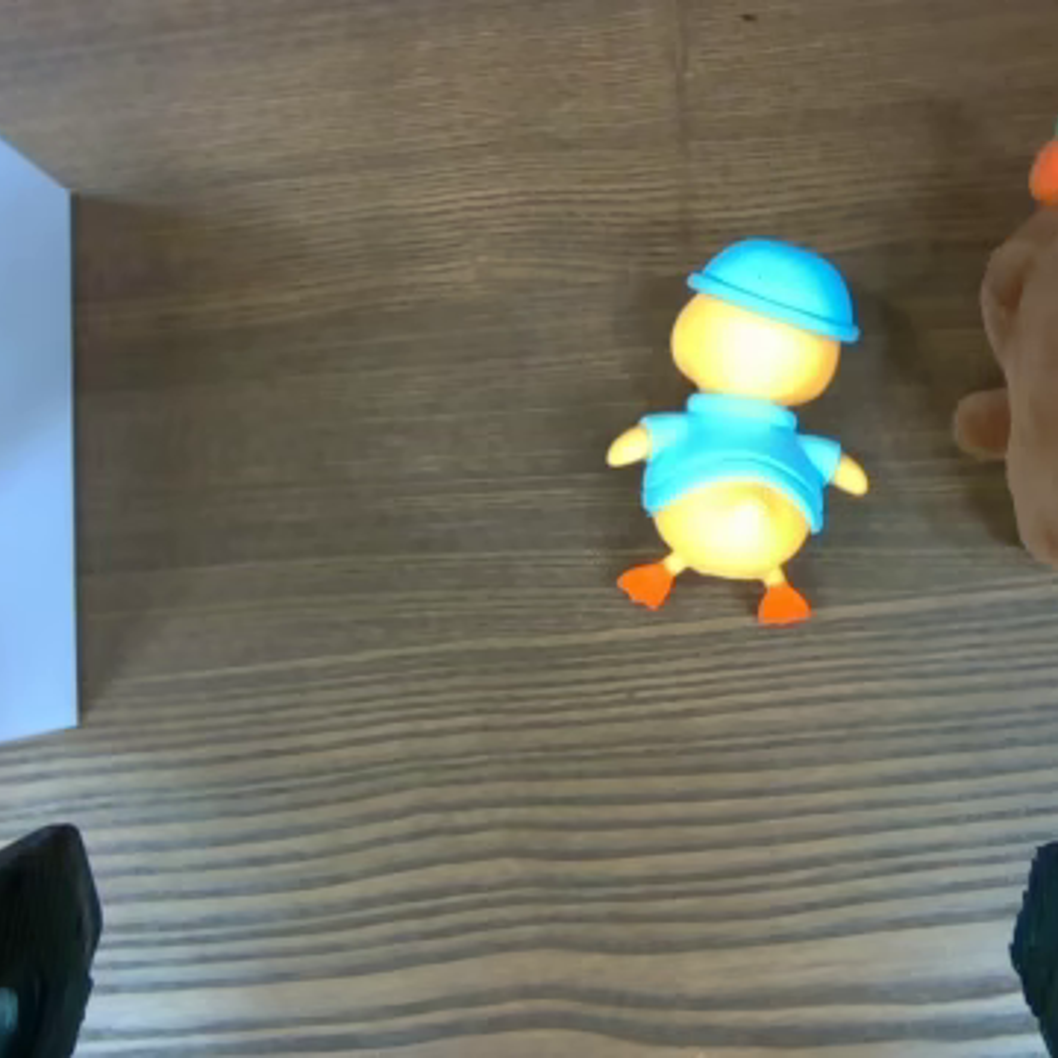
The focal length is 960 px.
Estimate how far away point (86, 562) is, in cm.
32.8
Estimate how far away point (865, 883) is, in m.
0.308
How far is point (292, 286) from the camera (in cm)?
33.3
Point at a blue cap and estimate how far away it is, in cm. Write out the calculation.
Pixel: (768, 274)
Endpoints: (715, 258), (851, 306)
Apparent size = √((851 - 715)² + (306 - 258)²) = 144 px
Physical size ≈ 4.3 cm
Depth = focal length × physical size / apparent size = 960 × 4.3 / 144 = 28.7 cm
